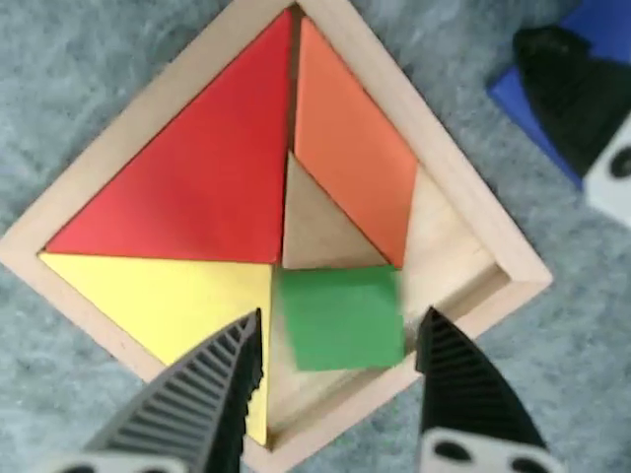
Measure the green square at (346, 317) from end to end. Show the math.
Real span ≈ 3.7 cm
Edges: (286, 321), (401, 315)
Span in the image = √((401 − 286)² + (321 − 315)²) = 115 px
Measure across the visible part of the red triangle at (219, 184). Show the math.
Real span ≈ 4.6 cm
Edges: (164, 128), (280, 246)
Span in the image = √((280 − 164)² + (246 − 128)²) = 165 px
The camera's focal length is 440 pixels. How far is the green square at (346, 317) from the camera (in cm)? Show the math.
Depth = focal length × real span / span in the image = 440 × 3.7 / 115 = 14.2 cm
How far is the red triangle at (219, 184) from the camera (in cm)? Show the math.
Depth = focal length × real span / span in the image = 440 × 4.6 / 165 = 12.3 cm
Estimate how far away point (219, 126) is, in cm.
11.8
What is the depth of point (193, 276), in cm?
13.7
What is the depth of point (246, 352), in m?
0.104
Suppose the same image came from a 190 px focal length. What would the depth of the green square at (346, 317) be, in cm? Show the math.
Depth = focal length × real span / span in the image = 190 × 3.7 / 115 = 6.1 cm
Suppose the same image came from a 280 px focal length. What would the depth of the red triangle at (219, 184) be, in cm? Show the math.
Depth = focal length × real span / span in the image = 280 × 4.6 / 165 = 7.8 cm
